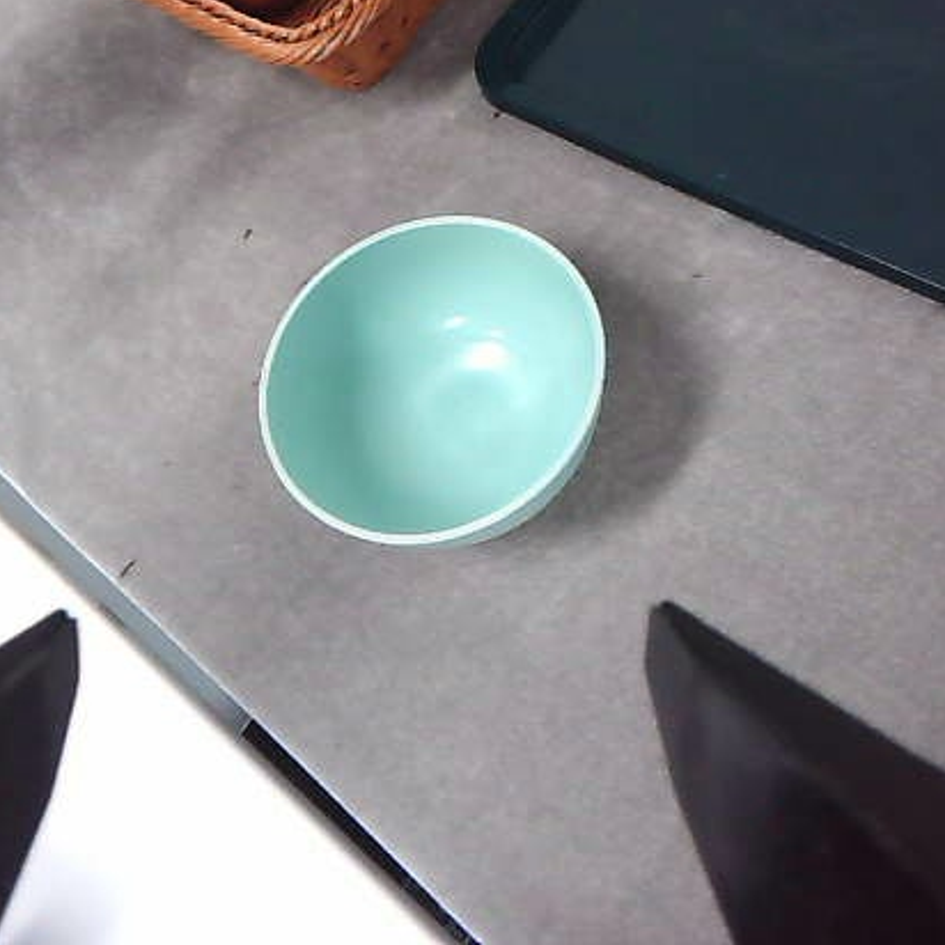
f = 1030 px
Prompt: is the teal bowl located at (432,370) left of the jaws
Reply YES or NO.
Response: NO

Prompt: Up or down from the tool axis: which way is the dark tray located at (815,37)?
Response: For pointing at the dark tray located at (815,37), the required vertical shift in the gripper's own frame is up.

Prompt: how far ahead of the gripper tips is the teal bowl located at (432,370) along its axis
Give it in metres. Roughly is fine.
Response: About 0.27 m, forward only.

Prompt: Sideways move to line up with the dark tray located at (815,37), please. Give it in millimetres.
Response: It comes to 174 mm right.

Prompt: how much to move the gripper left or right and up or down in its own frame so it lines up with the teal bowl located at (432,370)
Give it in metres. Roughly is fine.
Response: Move the gripper 0.03 m right and 0.06 m down.

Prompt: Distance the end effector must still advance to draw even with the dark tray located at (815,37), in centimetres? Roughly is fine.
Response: The dark tray located at (815,37): 32 cm.

